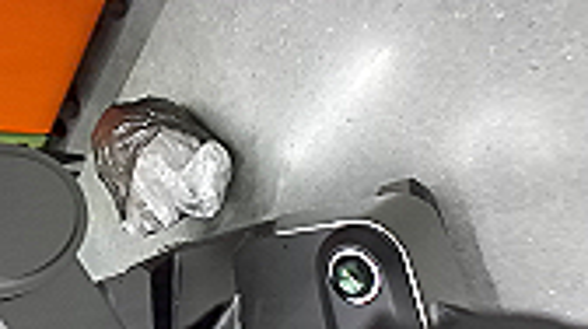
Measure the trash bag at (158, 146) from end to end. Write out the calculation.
Actual span ≈ 28.4 cm
Edge pixels: (145, 101), (179, 218)
Apparent span = √((179 − 145)² + (218 − 101)²) = 122 px
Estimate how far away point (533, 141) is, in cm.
47.0
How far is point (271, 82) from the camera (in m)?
0.72
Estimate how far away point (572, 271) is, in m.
0.44
